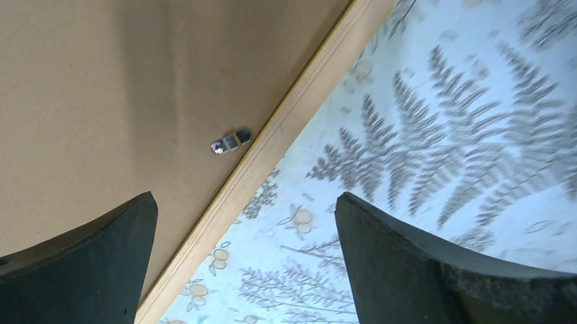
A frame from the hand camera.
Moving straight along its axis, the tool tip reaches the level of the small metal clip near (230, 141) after 0.046 m.
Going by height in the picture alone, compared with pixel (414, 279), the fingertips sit higher.
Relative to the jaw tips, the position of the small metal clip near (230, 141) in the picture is higher.
